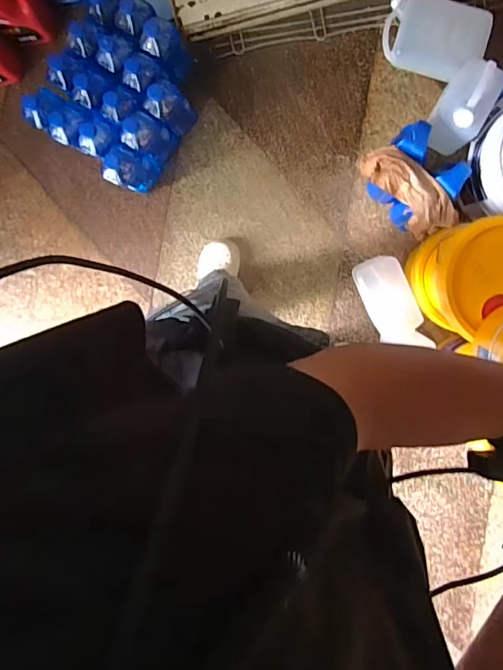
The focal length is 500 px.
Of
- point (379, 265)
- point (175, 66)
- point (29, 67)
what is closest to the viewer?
point (379, 265)

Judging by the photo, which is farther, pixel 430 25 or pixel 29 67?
pixel 29 67

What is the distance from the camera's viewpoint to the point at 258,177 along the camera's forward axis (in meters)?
1.48

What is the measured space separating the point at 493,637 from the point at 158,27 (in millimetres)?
1380

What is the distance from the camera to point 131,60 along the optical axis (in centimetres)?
124.5

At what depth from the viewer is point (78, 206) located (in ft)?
5.17

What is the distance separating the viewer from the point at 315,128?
4.717 feet

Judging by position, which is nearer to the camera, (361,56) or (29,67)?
(361,56)

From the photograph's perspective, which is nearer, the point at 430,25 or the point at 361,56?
the point at 430,25

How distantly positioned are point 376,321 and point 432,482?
0.59 m

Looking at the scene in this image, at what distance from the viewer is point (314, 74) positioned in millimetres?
1415

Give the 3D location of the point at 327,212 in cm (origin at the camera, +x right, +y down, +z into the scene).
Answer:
(23.5, -38.0, 145.5)

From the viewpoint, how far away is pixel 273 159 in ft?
4.79

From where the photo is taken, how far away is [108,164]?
1.31 meters

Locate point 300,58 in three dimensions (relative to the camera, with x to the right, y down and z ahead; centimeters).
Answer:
(15.3, -86.3, 140.5)

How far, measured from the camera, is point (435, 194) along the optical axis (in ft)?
3.66

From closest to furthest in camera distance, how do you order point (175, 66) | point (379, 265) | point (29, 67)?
point (379, 265), point (175, 66), point (29, 67)

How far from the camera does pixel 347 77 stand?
4.599ft

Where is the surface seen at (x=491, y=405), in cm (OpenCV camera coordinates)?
(17.3, 4.8, 35.1)

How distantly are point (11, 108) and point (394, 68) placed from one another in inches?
47.81

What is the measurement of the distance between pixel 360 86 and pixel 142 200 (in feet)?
2.51

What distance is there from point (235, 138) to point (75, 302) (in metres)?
0.70

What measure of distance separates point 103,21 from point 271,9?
17.93 inches
